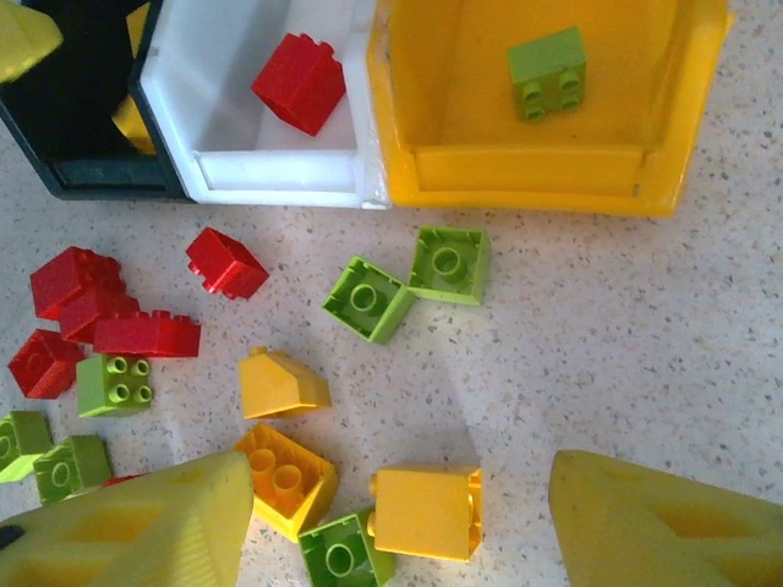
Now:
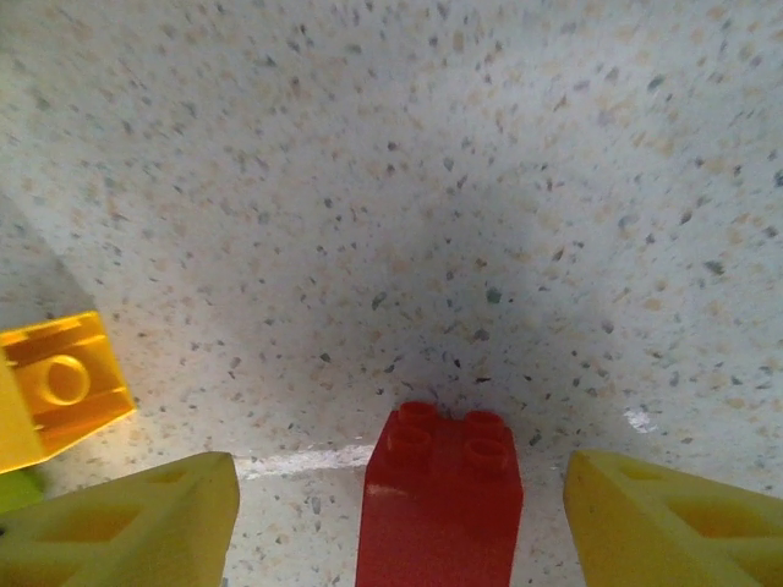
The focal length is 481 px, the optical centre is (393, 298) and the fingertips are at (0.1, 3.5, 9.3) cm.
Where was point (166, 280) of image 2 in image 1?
[537, 467]
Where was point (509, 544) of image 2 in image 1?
out of view
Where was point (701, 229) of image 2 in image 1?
out of view
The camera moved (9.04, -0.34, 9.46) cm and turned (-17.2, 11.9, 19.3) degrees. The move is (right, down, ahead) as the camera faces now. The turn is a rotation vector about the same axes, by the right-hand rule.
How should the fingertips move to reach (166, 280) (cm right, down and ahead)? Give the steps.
In image 1: (537, 467)
Lens distortion: small
Without the rotation = (537, 467) rotated by (17.2, -11.9, -19.3) degrees = (450, 279)
Parallax in x = 450 − 166 = 284 px
Pixels from centre = 450 − 393 = 57 px
Depth = (focal length × move right − pixels from centre × move ahead) / parallax = (481 × 9.04 − 57 × 9.46) / 284 = (4348.24 − 539.22) / 284 = 3809.02 / 284 = 13.4 cm
Right of the camera = (x − centre x) × depth / focal length = (166 − 393) × 13.4 / 481 = -6.3 cm
Down from the camera = (y − centre y) × depth / focal length = (280 − 298) × 13.4 / 481 = -0.5 cm
From the fingertips = (right, down, depth) − fingertips = (-6.3, -0.5, 13.4) − (0.1, 3.5, 9.3) = (-6.4, -4.0, 4.1) cm
If I closed now, would that point be between the fingertips? no
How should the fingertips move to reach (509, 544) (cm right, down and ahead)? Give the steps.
In image 1: out of view, so can't triangulate
Estimated depth ≈ 9.6 cm
Right of the camera = (x − centre x) × depth / focal length = (509 − 393) × 9.6 / 481 = 2.3 cm
Down from the camera = (y − centre y) × depth / focal length = (544 − 298) × 9.6 / 481 = 4.9 cm
From the fingertips = (right, down, depth) − fingertips = (2.3, 4.9, 9.6) − (0.1, 3.5, 9.3) = (2.2, 1.4, 0.3) cm
If I closed now, would that point be between the fingertips? maybe
